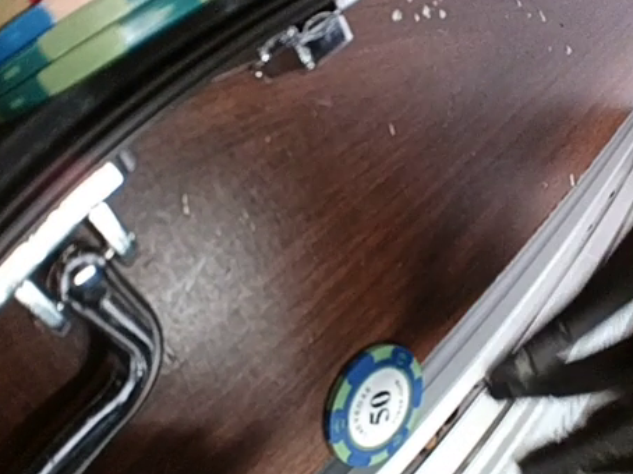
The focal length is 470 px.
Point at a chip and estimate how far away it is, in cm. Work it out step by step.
Pixel: (372, 403)
Opposite edges: (351, 464), (396, 344)
Span in pixels = sqrt((396 - 351)^2 + (464 - 344)^2) = 128 px
Actual span ≈ 3.9 cm
Distance = focal length * actual span / span in pixels = 470 * 3.9 / 128 = 14.3 cm
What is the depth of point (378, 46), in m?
0.121
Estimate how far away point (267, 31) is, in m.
0.063
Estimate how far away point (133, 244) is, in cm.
6.3
